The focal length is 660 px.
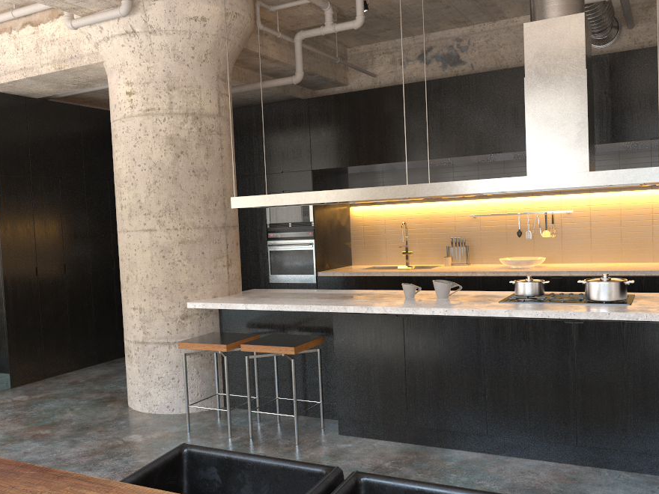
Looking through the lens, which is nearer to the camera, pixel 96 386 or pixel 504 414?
pixel 504 414

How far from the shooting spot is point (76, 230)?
24.5 ft

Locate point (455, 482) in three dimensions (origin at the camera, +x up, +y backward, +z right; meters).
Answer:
(-1.38, -3.90, 0.74)

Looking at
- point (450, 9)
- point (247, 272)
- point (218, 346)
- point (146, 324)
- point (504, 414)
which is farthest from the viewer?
point (247, 272)

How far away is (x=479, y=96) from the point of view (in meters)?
6.97

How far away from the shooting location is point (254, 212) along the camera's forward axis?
8311 mm

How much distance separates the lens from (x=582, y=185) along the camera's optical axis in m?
4.19

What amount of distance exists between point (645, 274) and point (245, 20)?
14.3ft

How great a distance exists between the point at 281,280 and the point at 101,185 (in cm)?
243

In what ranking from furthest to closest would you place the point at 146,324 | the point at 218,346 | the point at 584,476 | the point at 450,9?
the point at 450,9 > the point at 146,324 > the point at 218,346 > the point at 584,476

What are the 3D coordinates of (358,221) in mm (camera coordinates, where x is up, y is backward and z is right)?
(340, -8782, 378)

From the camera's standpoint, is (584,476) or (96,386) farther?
(96,386)

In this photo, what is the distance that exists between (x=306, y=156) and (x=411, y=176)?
140 centimetres

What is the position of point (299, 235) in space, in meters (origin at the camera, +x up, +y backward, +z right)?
(0.14, -8.04, -0.36)

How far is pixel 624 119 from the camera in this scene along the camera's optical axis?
20.9ft

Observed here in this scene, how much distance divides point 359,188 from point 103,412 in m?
2.97

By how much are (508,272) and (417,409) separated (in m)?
2.86

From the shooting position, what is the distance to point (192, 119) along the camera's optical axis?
18.1 ft

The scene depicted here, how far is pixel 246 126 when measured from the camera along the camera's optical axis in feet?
27.2

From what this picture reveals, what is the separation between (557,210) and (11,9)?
6026mm

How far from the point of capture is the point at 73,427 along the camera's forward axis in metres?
5.25

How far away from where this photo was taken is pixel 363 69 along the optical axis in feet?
26.8

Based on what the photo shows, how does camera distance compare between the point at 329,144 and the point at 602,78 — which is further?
the point at 329,144
